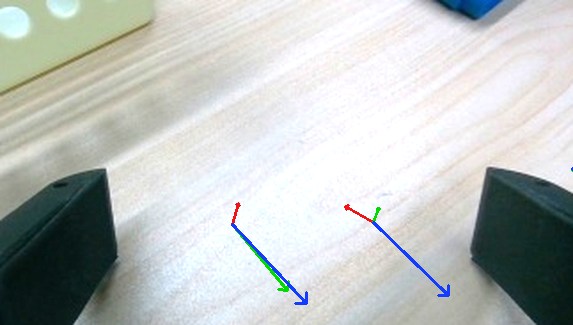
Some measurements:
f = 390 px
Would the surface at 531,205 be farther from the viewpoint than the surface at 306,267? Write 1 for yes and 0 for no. 0
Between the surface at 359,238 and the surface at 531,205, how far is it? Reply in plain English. Estimated: 4.0cm.
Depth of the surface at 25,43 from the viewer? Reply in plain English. It's roughly 11.0cm from the lens.
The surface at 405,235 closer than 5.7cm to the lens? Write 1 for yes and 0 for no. 0
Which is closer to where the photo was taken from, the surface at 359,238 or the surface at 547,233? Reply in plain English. The surface at 547,233 is closest.
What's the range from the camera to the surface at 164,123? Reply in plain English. 11.6cm.
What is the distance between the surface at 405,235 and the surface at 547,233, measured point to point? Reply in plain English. I get 3.6cm.
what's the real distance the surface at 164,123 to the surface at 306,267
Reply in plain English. That's roughly 6.0cm.
